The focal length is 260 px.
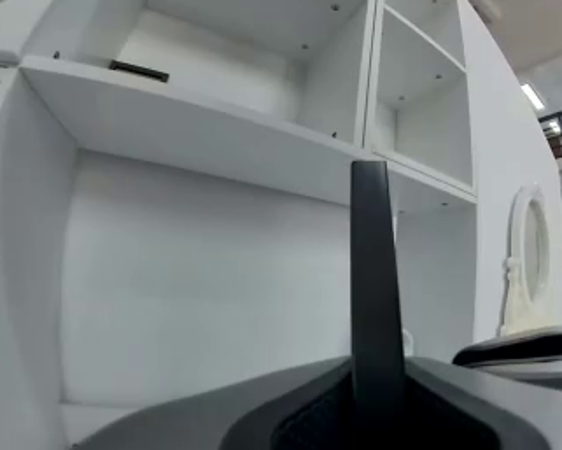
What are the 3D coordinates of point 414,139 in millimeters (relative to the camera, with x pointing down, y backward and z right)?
(-224, -586, 323)

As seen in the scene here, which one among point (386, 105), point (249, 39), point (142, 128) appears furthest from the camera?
point (386, 105)

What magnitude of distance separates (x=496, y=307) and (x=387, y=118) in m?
0.865

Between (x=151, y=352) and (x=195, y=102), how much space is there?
42.2 centimetres

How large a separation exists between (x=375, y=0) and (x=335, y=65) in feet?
0.481

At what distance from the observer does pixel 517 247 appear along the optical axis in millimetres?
837

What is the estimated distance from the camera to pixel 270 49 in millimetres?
556

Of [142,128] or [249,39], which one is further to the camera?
[249,39]

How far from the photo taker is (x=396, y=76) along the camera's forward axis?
1.759 feet

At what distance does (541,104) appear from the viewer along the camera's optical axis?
246.0cm

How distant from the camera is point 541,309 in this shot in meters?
0.913

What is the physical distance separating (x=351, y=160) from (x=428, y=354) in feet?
1.481

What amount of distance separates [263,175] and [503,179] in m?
1.071

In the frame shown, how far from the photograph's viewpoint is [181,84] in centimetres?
49.4

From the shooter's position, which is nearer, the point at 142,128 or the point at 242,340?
the point at 142,128

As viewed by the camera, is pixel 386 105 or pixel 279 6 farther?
pixel 386 105

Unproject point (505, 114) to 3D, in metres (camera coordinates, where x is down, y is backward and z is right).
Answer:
(-0.591, -0.949, 1.080)

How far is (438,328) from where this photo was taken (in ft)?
1.506

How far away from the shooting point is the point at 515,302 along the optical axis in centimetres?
80.4

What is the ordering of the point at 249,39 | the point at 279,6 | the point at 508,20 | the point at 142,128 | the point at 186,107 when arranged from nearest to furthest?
1. the point at 186,107
2. the point at 142,128
3. the point at 279,6
4. the point at 249,39
5. the point at 508,20

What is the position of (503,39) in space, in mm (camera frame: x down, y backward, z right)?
(-2598, -2241, 2716)

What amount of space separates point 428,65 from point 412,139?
0.186 meters

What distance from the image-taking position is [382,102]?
647 millimetres
